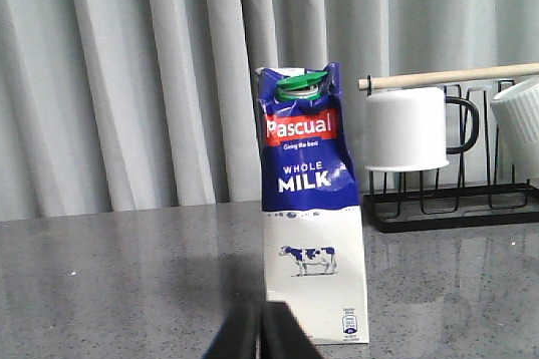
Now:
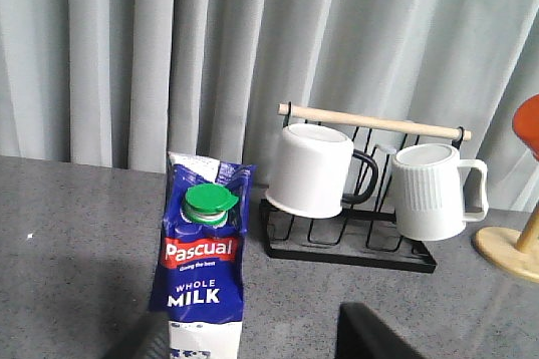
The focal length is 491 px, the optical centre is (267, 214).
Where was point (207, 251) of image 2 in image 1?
[307, 129]
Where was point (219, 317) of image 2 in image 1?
[334, 202]
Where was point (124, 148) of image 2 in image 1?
[225, 185]
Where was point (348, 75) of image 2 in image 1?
[424, 65]
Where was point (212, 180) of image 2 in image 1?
[300, 75]
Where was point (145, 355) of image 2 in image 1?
on the gripper
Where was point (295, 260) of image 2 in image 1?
[414, 231]
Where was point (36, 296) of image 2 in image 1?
[161, 284]
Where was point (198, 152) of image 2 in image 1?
hidden
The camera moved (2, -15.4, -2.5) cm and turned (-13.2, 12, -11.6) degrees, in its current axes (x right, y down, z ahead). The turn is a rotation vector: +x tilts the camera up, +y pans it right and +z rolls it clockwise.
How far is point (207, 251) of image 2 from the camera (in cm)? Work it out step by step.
Match in image 1: (307, 129)
Lens distortion: small
With the camera's turn undone = (307, 129) rotated by (13.2, -12, 11.6) degrees = (233, 6)
Shift in y = 6 - 251 = -245 px
Pixels from centre = 6 - 214 = -208 px
Depth = (focal length · move down - pixels from centre · move ahead) / shift = (491 · (-15.4) - (-208) · (-2.5)) / (-245) = (-7561.4 - 520) / (-245) = -8081.4 / (-245) = 33.0 cm
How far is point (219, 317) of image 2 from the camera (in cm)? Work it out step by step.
Match in image 1: (334, 202)
Lens distortion: small
With the camera's turn undone = (334, 202) rotated by (13.2, -12, 11.6) degrees = (244, 91)
Shift in y = 91 - 317 = -226 px
Pixels from centre = 91 - 214 = -123 px
Depth = (focal length · move down - pixels from centre · move ahead) / shift = (491 · (-15.4) - (-123) · (-2.5)) / (-226) = (-7561.4 - 307.5) / (-226) = -7868.9 / (-226) = 34.8 cm
